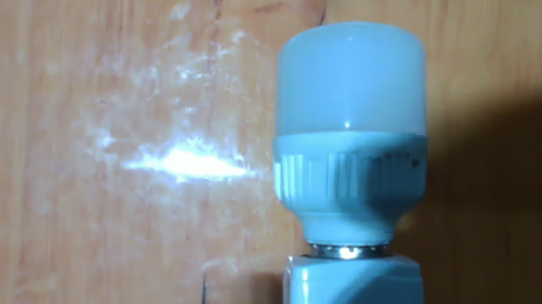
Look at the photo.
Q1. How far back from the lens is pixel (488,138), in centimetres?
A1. approximately 33.5 centimetres

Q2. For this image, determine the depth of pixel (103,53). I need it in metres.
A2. approximately 0.335 metres

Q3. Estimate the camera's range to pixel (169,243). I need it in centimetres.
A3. approximately 33.2 centimetres

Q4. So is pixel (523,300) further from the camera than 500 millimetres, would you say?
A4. no

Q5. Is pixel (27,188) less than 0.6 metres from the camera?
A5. yes

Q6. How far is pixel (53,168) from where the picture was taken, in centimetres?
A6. approximately 33.3 centimetres

